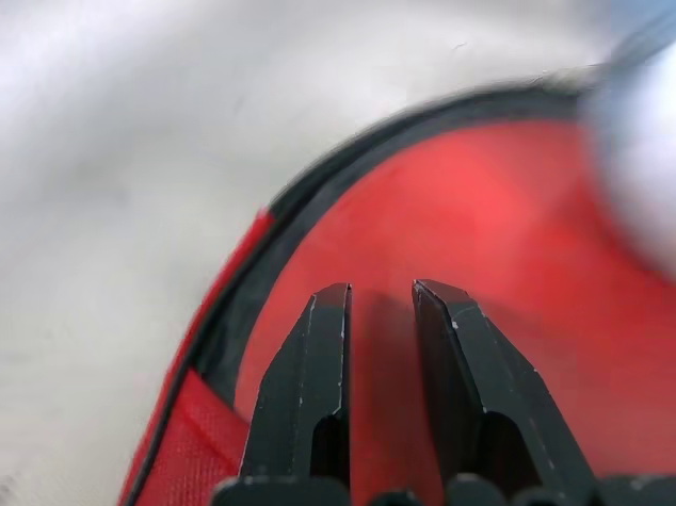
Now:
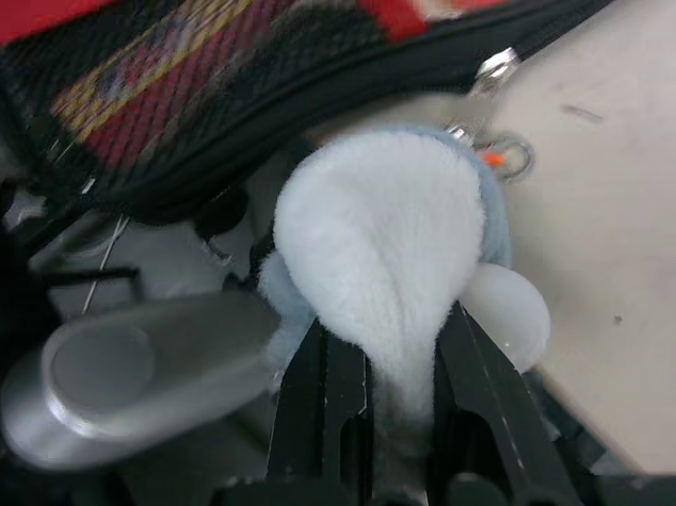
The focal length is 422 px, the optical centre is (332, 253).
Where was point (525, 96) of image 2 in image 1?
out of view
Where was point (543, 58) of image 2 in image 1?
out of view
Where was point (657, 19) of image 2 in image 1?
out of view
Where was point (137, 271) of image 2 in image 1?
out of view
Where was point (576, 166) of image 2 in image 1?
out of view
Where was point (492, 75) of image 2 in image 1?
out of view
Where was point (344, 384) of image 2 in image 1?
on the gripper
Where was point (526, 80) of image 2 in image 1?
out of view
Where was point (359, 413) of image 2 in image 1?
on the gripper
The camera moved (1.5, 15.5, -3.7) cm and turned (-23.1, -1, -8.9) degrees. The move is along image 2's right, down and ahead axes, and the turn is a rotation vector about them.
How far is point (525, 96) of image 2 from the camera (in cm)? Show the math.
In image 1: out of view, so can't triangulate
Depth ≈ 14.9 cm
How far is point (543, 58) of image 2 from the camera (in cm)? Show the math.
In image 1: out of view, so can't triangulate
Depth ≈ 15.1 cm
